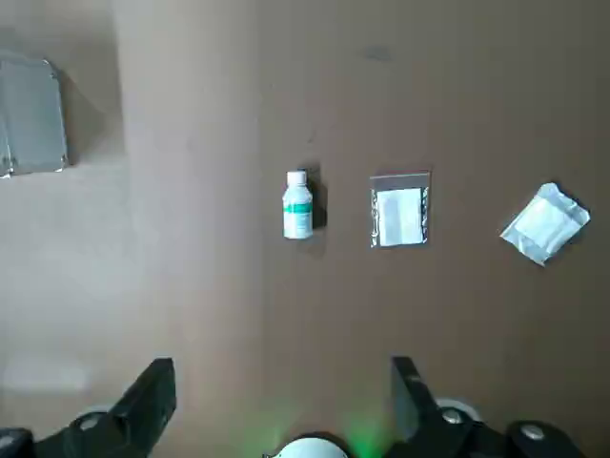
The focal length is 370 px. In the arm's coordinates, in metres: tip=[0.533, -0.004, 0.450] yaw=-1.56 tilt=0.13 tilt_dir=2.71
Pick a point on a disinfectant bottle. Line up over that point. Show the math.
Disinfectant bottle: at (297, 197)
Spot straight below the gripper: (317, 199)
Offset right in the image ≈ -0.028 m
Offset up in the image ≈ 0.008 m
Image right, in the arm's axes = (cos(yaw), sin(yaw)) = (cos(-1.56), sin(-1.56)) = (0.011, -1.000)
Image up, in the arm's axes = (-sin(yaw), cos(yaw)) = (1.000, 0.011)
Move = offset right × image right + offset up × image up = -0.028 × (0.011, -1.000) + 0.008 × (1.000, 0.011) = (0.008, 0.028) m
New position = tip + move = (0.533, -0.004) + (0.008, 0.028) = (0.541, 0.024) m
Distance to move = √(0.008² + 0.028²) = 0.029 m
Lined up before moving (within 0.02 m)? 0.029 ≥ 0.02, so no
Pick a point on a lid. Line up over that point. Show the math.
Lid: at (297, 176)
Spot straight below the gripper: (317, 199)
Offset right in the image ≈ -0.029 m
Offset up in the image ≈ 0.037 m
Image right, in the arm's axes = (cos(yaw), sin(yaw)) = (cos(-1.56), sin(-1.56)) = (0.011, -1.000)
Image up, in the arm's axes = (-sin(yaw), cos(yaw)) = (1.000, 0.011)
Move = offset right × image right + offset up × image up = -0.029 × (0.011, -1.000) + 0.037 × (1.000, 0.011) = (0.037, 0.029) m
New position = tip + move = (0.533, -0.004) + (0.037, 0.029) = (0.570, 0.025) m
Distance to move = √(0.037² + 0.029²) = 0.047 m
Lined up before moving (within 0.02 m)? 0.047 ≥ 0.02, so no
